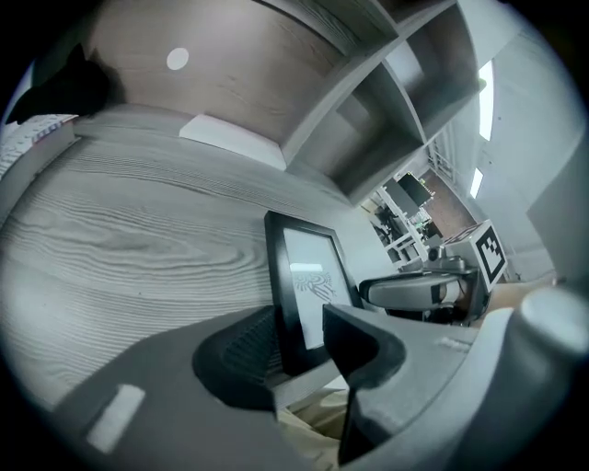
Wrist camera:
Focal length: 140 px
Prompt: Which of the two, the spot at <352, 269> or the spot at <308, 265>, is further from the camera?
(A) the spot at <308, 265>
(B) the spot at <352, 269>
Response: (B)

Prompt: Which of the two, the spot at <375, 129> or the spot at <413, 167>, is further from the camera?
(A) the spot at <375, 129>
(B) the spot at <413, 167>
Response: (B)

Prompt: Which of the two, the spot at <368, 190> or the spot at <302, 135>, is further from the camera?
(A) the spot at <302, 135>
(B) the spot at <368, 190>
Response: (B)

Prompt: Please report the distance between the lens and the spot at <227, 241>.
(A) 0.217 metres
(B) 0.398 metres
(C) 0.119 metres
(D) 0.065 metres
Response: (C)

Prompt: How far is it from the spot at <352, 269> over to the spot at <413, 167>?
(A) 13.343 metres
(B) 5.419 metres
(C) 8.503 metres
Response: (B)

